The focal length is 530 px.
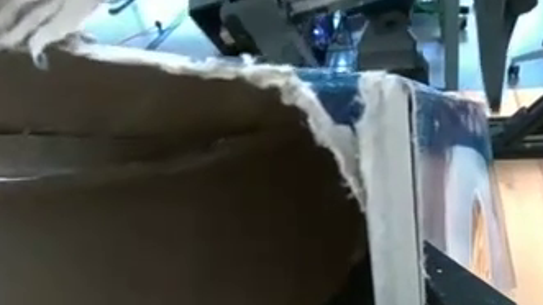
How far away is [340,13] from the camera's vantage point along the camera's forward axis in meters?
0.266

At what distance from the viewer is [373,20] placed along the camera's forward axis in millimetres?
267

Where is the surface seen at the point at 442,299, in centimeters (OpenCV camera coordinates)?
(2.5, 2.1, 7.4)

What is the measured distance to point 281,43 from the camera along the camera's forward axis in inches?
10.17

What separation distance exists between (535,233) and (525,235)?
11 mm

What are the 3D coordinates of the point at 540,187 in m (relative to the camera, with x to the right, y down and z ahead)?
(0.317, 0.041, 0.584)

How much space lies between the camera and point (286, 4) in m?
0.261

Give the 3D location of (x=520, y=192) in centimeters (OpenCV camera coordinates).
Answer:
(29.1, 4.7, 58.3)

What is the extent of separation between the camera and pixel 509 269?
19.39 inches

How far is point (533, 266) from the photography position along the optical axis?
489 mm

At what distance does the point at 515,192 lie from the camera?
585 mm

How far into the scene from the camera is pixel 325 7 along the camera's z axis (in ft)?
0.859

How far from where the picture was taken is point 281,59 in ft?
0.855
